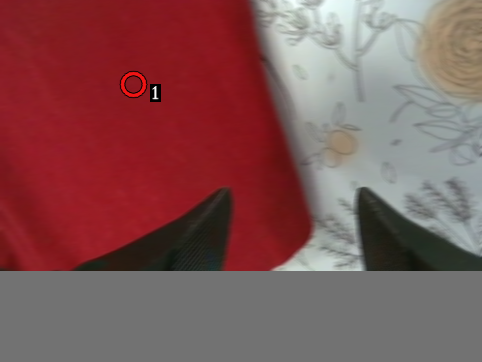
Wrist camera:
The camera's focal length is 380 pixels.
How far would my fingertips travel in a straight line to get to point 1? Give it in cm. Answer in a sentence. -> Measured from the fingertips, point 1 is 11.5 centimetres away.
